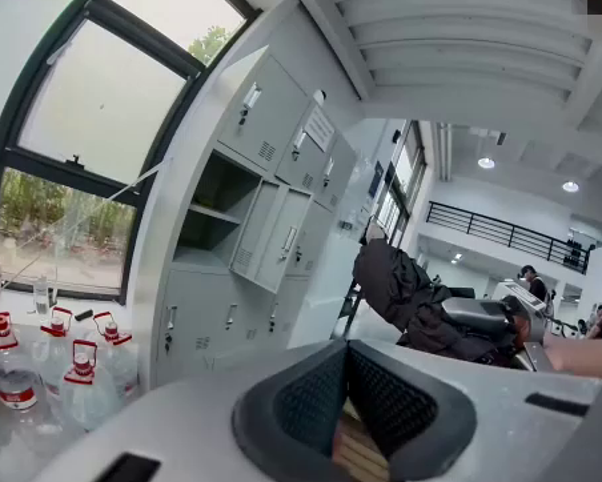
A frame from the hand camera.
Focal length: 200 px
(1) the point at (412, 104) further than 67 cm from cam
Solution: yes
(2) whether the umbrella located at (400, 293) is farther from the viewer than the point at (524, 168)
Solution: no
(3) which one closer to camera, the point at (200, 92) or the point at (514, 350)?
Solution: the point at (514, 350)
